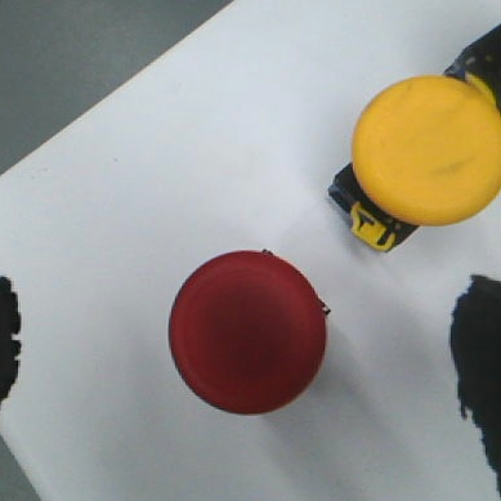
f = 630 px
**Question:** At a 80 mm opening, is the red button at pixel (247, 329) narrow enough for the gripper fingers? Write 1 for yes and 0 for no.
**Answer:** 1

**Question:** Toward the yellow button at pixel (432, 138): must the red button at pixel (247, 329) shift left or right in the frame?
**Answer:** right

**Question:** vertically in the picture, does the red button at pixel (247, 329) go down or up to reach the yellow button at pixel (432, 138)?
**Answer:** up

